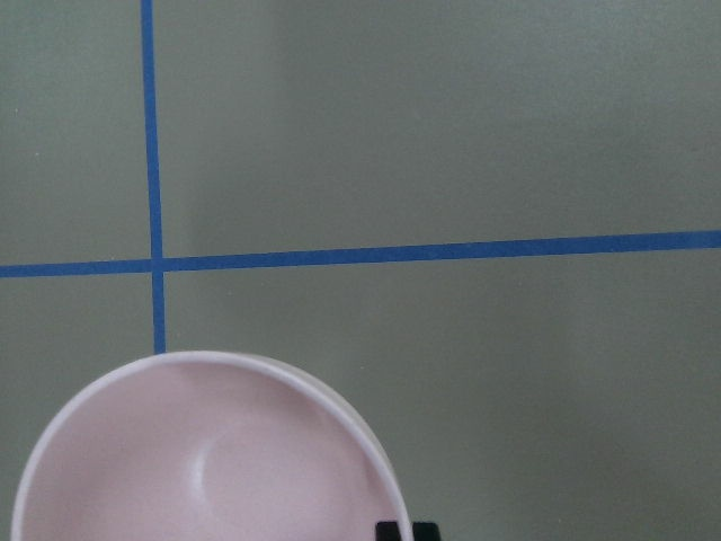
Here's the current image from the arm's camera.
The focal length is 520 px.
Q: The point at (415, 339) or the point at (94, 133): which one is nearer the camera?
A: The point at (415, 339).
